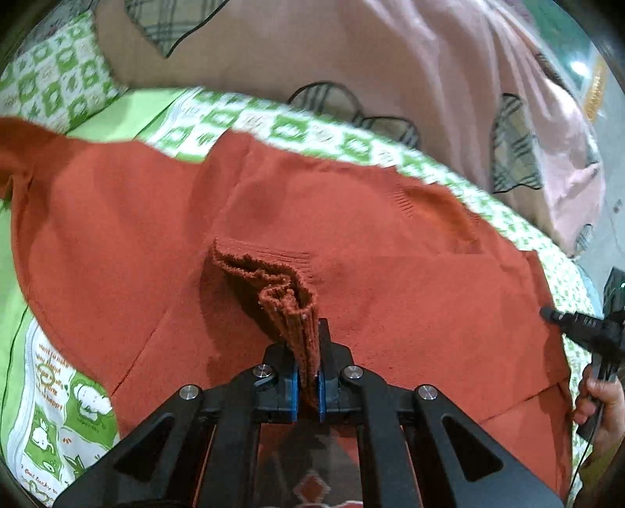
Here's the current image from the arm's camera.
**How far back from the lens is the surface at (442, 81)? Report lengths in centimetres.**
20.3 cm.

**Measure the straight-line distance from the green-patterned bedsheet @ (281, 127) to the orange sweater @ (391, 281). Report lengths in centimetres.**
19.6 cm.

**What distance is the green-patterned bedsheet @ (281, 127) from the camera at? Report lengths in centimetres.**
23.1 cm.

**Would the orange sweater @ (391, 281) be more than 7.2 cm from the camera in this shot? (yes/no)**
Yes.

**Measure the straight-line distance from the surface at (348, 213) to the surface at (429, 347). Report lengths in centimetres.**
11.0 cm.

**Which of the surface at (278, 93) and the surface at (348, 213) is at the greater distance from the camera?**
The surface at (278, 93).

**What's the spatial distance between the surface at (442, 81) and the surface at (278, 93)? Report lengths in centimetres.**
21.4 cm.

